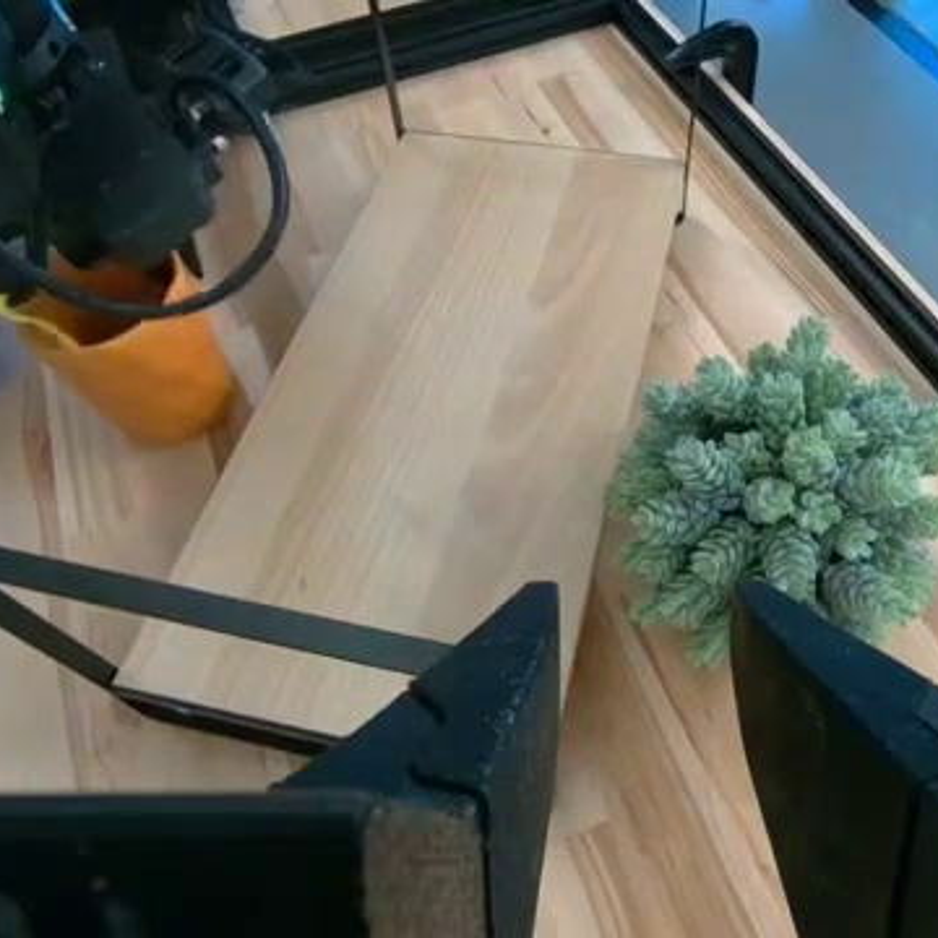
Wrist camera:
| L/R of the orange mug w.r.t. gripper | left |
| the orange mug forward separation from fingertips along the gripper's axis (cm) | 32.8 |
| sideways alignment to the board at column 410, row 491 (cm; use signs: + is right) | -9.2 |
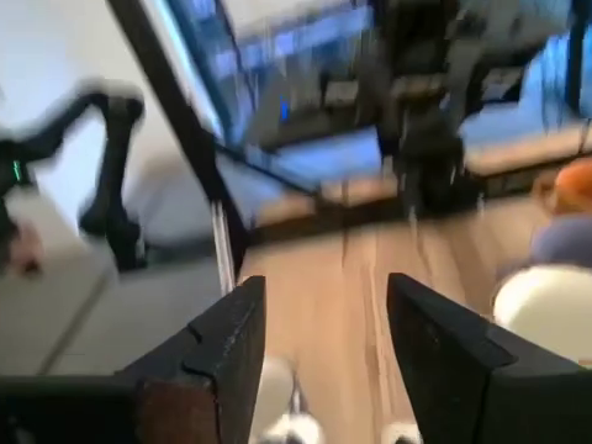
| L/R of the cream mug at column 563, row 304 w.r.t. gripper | right |
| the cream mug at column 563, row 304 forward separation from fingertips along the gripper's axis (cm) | 15.8 |
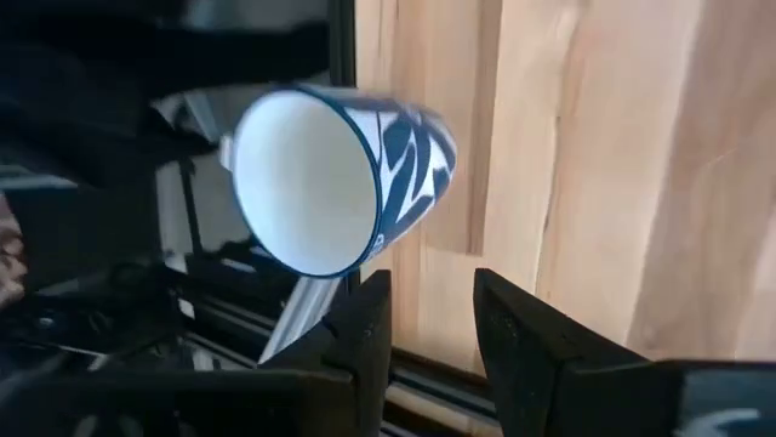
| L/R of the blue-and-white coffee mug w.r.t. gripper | left |
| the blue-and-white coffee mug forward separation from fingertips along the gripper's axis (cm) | 5.7 |
